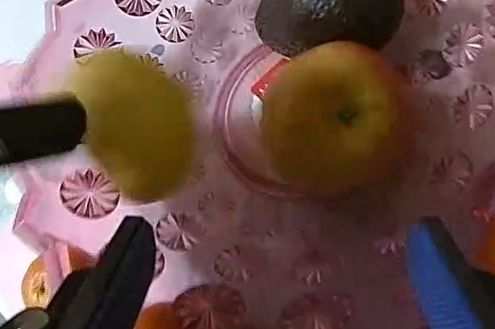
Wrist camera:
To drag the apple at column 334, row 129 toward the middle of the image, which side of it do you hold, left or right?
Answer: left
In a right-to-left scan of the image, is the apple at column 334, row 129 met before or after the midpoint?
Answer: before
